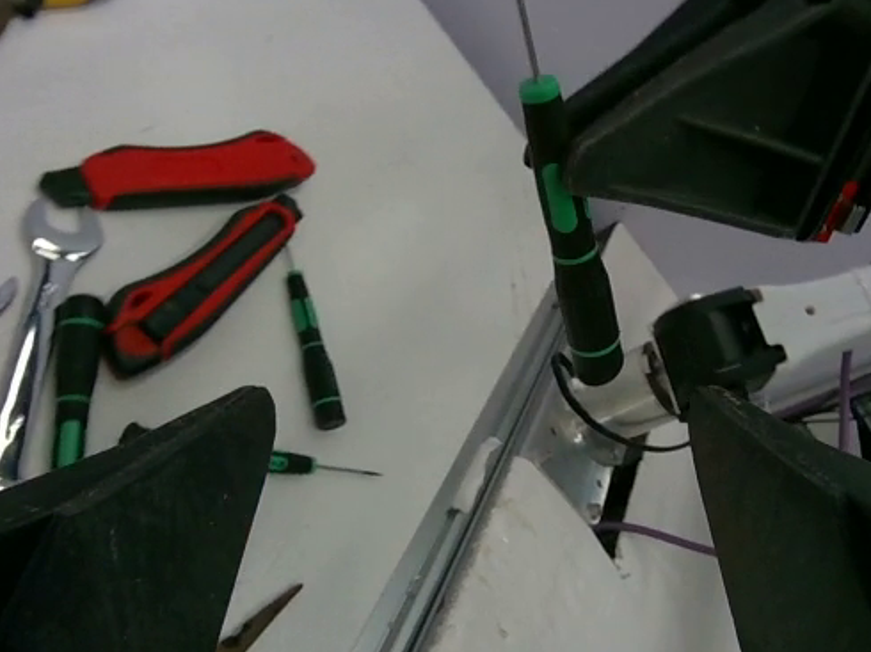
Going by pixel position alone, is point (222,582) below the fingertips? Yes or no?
Yes
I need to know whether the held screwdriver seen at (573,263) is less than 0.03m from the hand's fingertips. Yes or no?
No
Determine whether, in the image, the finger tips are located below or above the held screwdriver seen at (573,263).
Below
